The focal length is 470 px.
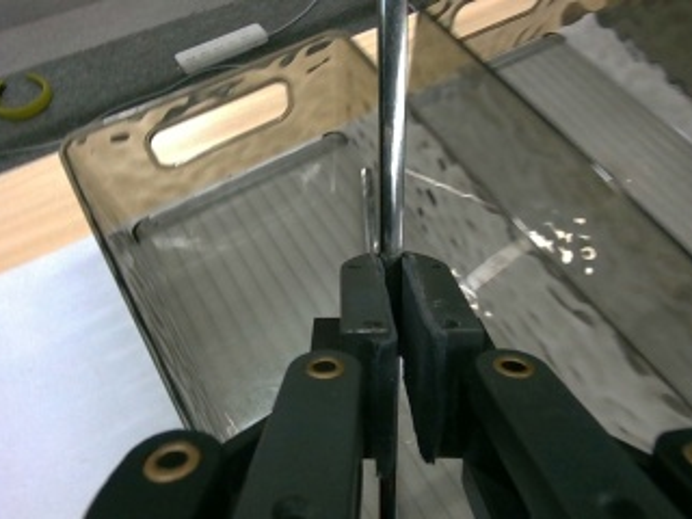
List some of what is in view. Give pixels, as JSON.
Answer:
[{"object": "yellow ring", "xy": [20, 96]}]

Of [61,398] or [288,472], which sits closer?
[288,472]

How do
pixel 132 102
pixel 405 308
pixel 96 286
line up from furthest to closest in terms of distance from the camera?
pixel 132 102, pixel 96 286, pixel 405 308

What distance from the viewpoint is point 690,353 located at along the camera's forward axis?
210 mm

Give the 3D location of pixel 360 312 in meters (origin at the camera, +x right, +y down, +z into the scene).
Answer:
(0.003, 0.010, 0.085)

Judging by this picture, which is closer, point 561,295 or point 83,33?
point 561,295

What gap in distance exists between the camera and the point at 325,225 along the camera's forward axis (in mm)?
282

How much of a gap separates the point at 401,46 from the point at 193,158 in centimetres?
21.5

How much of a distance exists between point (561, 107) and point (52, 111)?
1.366 metres

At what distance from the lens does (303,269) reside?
0.880 feet

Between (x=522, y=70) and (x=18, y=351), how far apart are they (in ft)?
1.228

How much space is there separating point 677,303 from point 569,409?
0.186 meters

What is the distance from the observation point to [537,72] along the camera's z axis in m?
0.350

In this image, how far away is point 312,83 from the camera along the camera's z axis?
0.271 metres

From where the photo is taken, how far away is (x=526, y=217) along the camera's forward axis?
271 millimetres

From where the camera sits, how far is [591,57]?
356mm

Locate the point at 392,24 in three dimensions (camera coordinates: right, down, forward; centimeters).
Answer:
(0.8, -4.1, 8.2)

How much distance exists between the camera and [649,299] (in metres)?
0.218
